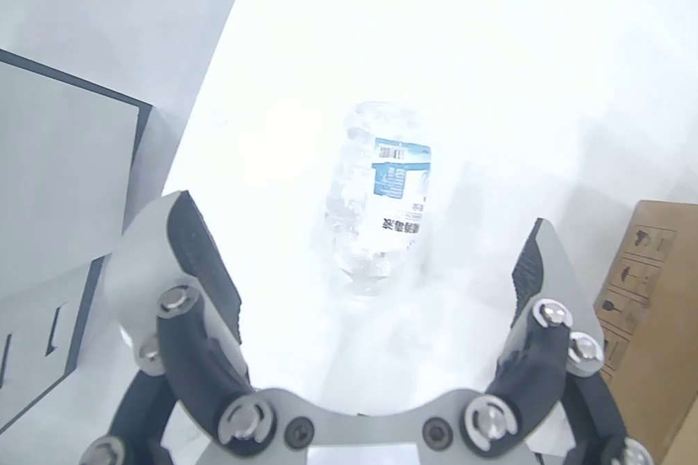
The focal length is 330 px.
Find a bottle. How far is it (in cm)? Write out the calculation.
Position in the image: (375, 200)
Endpoints: (330, 190), (423, 207)
Size in pixels = √((423 − 330)² + (207 − 190)²) = 95 px
Physical size ≈ 7.8 cm
Depth = focal length × physical size ÷ size in pixels = 330 × 7.8 ÷ 95 = 27.1 cm
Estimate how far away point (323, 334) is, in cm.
31.5
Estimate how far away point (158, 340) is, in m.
0.074
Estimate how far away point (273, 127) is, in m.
0.291
